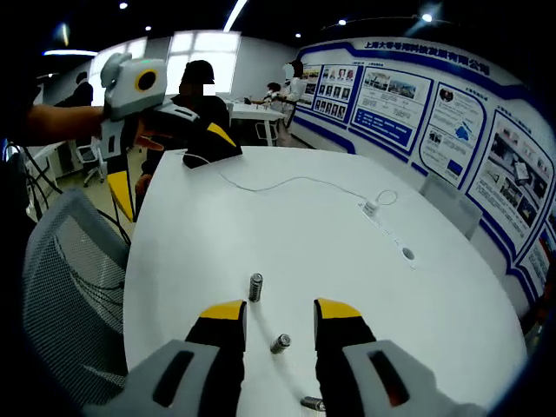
Input: Report the depth value at the surface at 373,296.
Output: The surface at 373,296 sits about 0.273m away.
Input: i need the depth for the surface at 298,159
Output: About 0.735m.
Input: Please report the distance between the lens and the surface at 332,102.
Output: About 2.756m.
Input: farther from camera: the surface at 158,220 or the surface at 343,149?
Output: The surface at 343,149 lies farther out.
Input: Say the depth of the surface at 274,326.
Output: The camera is 0.215m from the surface at 274,326.
Input: Give me the range from the camera to the surface at 384,304.
Output: Roughly 0.260m.
